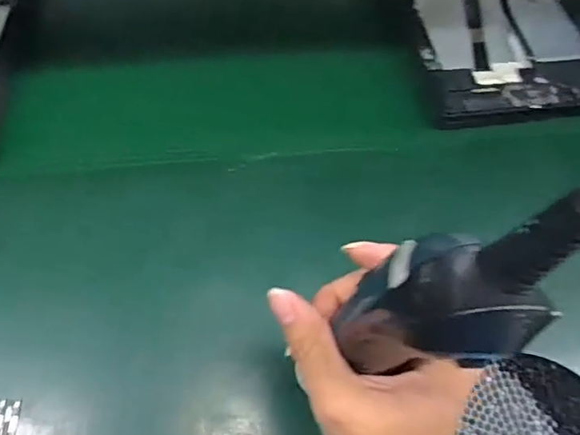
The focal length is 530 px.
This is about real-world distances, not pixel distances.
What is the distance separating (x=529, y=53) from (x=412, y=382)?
360mm

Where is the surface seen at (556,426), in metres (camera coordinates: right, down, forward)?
(0.159, 0.127, 0.364)

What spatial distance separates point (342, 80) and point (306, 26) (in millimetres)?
153

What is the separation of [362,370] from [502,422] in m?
0.169

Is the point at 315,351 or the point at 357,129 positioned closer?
the point at 315,351

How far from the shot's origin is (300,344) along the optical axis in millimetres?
244

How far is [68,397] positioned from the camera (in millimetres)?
449

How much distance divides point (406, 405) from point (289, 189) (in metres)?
0.264

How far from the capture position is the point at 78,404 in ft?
1.487

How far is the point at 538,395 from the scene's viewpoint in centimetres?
37.0

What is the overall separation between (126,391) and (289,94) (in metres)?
0.310

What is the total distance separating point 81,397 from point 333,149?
309 mm

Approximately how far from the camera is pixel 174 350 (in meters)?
0.475

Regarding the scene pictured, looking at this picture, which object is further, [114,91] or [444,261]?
[114,91]

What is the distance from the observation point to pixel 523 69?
0.476 m

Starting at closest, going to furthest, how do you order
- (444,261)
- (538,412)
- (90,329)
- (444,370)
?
(444,261) → (444,370) → (538,412) → (90,329)

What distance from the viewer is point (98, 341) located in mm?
464

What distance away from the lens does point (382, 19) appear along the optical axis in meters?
0.566

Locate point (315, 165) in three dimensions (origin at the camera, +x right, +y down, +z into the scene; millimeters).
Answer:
(19, -46, 468)

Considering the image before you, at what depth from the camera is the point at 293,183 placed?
18.73 inches

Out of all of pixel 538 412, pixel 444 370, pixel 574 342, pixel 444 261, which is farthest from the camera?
pixel 574 342

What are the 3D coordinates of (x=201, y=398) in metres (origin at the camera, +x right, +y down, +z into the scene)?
(-0.080, 0.158, 0.465)

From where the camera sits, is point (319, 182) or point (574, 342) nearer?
point (574, 342)
